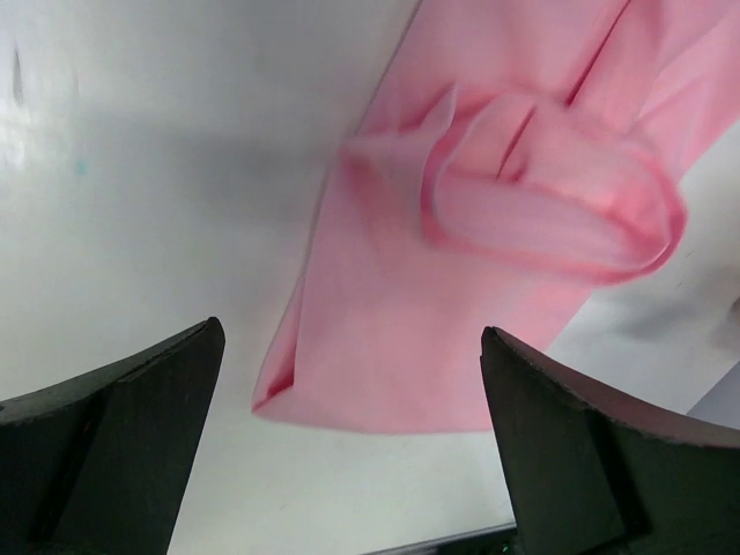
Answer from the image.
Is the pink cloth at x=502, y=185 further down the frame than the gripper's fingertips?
no

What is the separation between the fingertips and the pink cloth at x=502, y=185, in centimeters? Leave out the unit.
12

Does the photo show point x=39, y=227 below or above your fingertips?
above

